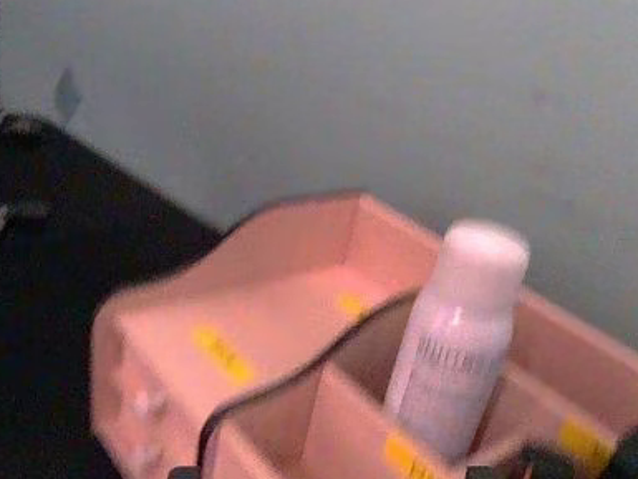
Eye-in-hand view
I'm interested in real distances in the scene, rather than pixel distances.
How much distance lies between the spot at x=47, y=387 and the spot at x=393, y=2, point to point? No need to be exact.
36 centimeters.
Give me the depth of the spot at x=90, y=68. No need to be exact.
79 centimeters.
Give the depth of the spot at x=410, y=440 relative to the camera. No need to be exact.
28 centimeters.
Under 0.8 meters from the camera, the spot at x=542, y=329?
Yep.
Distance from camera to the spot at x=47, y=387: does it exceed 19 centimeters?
Yep.
